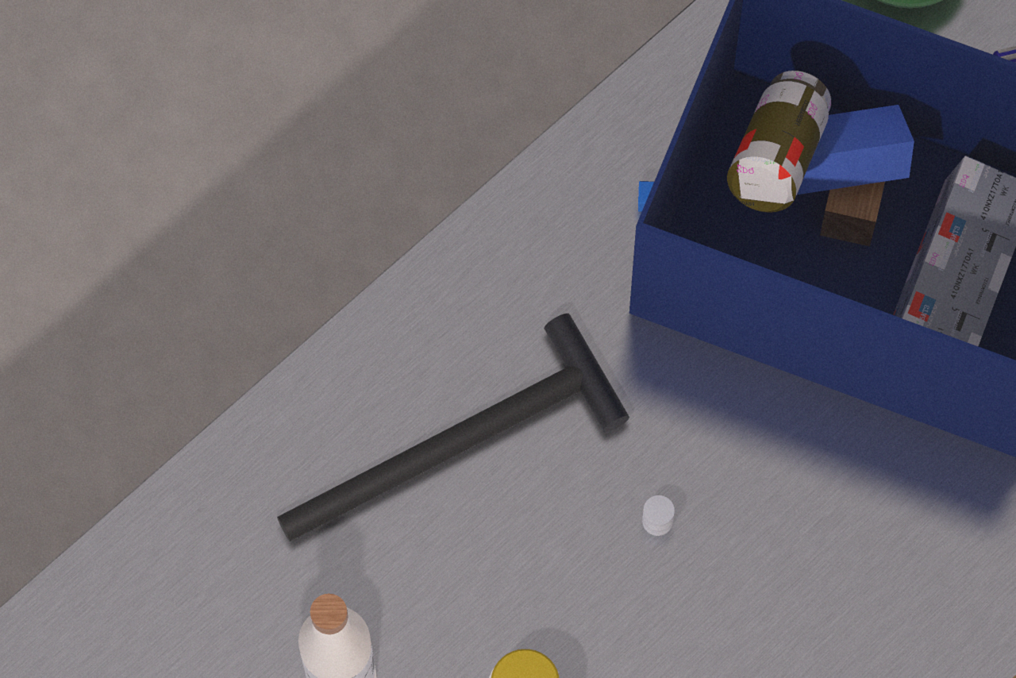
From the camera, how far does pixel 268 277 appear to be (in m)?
4.00

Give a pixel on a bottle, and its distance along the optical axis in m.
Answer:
(336, 641), 2.977 m

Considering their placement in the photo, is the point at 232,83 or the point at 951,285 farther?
the point at 232,83

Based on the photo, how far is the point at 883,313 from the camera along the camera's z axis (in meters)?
3.04

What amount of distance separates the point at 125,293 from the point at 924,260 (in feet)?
3.68

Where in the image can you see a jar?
(779, 142)

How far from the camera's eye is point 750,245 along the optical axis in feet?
10.79

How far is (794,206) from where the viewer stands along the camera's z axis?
330.2cm

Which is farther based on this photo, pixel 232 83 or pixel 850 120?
pixel 232 83

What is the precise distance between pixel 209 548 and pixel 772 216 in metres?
0.59

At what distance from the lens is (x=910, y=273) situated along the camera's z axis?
325.5 centimetres

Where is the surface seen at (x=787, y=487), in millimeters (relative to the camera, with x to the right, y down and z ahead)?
(247, 132, 3217)

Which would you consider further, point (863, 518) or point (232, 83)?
point (232, 83)

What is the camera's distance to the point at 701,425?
10.618 feet

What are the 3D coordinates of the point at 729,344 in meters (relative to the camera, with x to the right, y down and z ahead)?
(0.198, 0.005, 3.246)

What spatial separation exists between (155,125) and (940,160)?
109.2 centimetres

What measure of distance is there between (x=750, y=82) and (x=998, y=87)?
275 millimetres

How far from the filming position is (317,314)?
399.0cm

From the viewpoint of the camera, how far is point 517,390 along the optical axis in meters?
3.25
